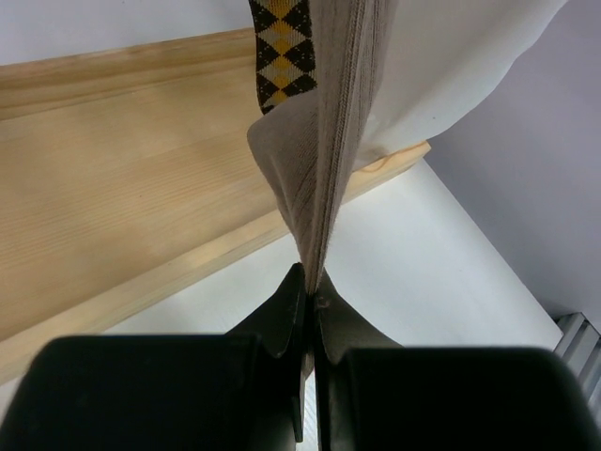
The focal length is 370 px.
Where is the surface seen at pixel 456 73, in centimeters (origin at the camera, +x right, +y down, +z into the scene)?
(13.2, -13.2, 31.6)

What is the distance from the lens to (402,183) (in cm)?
49.8

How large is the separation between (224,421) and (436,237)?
0.48 meters

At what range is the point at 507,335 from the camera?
0.45 metres

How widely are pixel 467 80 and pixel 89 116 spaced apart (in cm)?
36.3

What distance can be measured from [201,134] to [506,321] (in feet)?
1.43

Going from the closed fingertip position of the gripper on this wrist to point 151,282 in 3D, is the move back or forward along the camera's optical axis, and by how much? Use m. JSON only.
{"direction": "forward", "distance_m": 0.134}

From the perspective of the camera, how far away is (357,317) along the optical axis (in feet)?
0.30

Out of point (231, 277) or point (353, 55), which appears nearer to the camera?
point (353, 55)

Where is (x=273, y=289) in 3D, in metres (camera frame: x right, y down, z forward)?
(-0.032, 0.064, 0.368)

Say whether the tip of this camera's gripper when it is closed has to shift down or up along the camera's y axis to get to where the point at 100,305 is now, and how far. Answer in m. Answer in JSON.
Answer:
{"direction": "down", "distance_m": 0.039}

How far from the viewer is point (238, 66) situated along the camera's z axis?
466 millimetres

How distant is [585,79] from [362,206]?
0.28m

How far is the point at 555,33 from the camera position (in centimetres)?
39.8

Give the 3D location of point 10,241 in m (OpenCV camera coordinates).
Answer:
(-0.244, 0.012, 0.300)

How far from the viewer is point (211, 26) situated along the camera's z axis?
494mm

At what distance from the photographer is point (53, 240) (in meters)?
0.31

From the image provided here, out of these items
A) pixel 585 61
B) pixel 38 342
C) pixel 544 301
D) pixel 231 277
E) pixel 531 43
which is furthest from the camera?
pixel 544 301

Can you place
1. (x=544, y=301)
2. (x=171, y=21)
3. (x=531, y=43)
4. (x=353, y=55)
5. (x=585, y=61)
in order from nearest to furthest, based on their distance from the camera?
(x=353, y=55)
(x=531, y=43)
(x=585, y=61)
(x=171, y=21)
(x=544, y=301)

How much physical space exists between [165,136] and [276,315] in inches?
13.80

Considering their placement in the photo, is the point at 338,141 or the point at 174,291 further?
the point at 174,291

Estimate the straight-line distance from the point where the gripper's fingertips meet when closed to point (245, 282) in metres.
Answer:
0.22

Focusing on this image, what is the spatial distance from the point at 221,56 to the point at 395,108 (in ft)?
0.71

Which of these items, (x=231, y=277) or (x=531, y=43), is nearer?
(x=531, y=43)

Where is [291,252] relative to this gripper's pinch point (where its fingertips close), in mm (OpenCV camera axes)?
(-16, 9, 243)

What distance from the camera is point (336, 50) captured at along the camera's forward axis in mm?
85

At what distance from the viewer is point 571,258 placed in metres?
0.49
